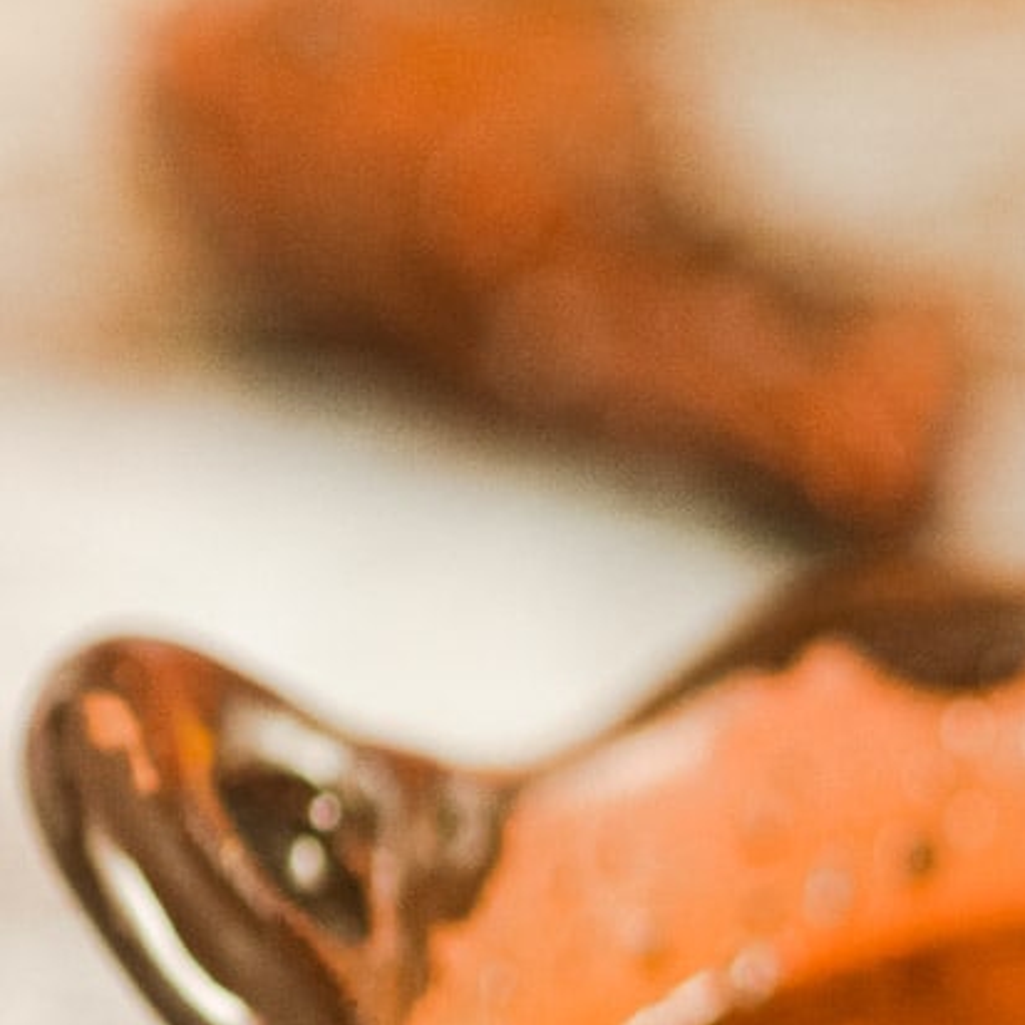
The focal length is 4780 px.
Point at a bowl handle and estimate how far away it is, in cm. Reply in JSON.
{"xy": [249, 869], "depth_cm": 28.0}
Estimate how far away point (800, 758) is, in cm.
33.5
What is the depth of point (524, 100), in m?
0.491
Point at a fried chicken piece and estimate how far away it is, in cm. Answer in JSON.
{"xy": [529, 227], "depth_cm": 48.4}
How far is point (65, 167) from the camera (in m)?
0.588
